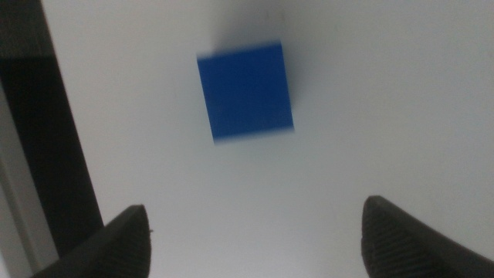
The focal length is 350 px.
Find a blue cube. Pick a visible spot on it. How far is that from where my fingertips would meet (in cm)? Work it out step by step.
Where the fingertips would meet: at (261, 224), depth ≈ 11.9 cm
Blue cube: at (242, 74), depth ≈ 19.7 cm
Ahead = object depth − fingertip depth = 19.7 − 11.9 = 7.8 cm
Right of the fingertips ≈ -0.8 cm
Down from the fingertips ≈ -6.6 cm
Total distance = √(ahead² + right² + down²) = √(7.8² + (-0.8)² + (-6.6)²) = 10.2 cm
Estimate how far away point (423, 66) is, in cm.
23.7
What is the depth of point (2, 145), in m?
0.280
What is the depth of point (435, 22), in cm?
23.0
